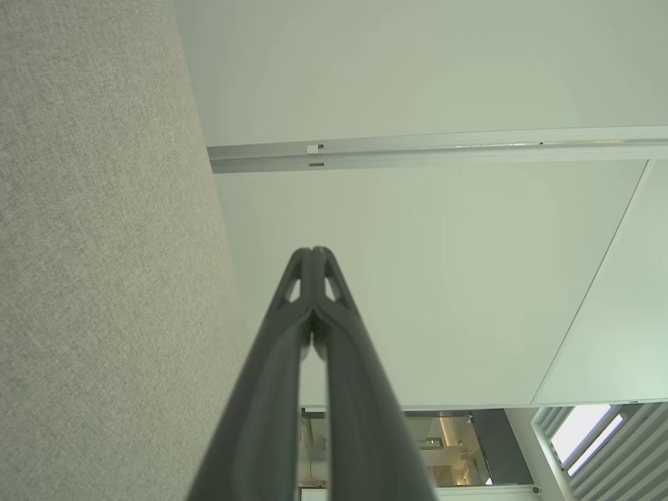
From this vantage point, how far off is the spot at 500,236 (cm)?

~88.6 cm.

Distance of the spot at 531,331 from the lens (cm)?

~110.2 cm.

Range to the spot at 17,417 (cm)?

~14.1 cm.

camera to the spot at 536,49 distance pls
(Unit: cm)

~63.0 cm.

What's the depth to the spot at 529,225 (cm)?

~86.9 cm.

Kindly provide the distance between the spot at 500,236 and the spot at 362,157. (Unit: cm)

~41.7 cm.

